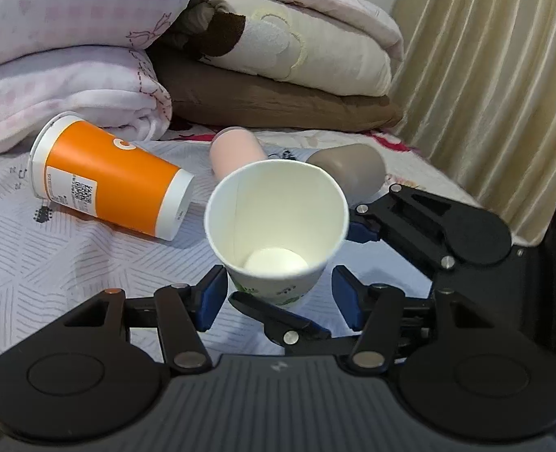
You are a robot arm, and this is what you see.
Point to an orange cup, then give the depth in m. Return JSON.
Answer:
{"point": [111, 181], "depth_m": 0.200}
How far away does the spot at pixel x=393, y=265 sit from the point where this was shot? (Unit: m) Return JSON.
Answer:
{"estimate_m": 0.313}
Looking at this photo, is the grey cup near x=351, y=169 farther from the camera than the spot at pixel x=243, y=359? Return JSON.
Answer:
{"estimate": true}
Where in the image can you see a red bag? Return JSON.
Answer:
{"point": null}
Let me know the depth of the beige curtain near x=498, y=71. (Unit: m) Return JSON.
Answer:
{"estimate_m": 0.737}
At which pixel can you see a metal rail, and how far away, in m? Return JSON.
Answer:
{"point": null, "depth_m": null}
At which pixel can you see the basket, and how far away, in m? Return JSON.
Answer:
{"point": null, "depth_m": null}
Tell me the distance from the camera to the spot at pixel x=315, y=244. (Unit: m) Return JSON.
Answer:
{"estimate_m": 0.154}
